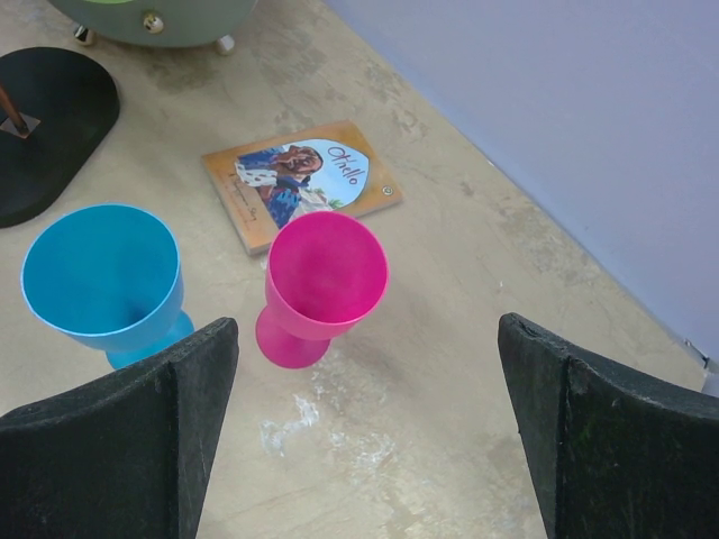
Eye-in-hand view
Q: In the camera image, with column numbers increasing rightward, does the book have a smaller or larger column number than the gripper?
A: smaller
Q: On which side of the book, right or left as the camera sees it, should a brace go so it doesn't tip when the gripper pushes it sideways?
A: left
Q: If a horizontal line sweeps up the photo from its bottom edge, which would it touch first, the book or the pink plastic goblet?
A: the pink plastic goblet
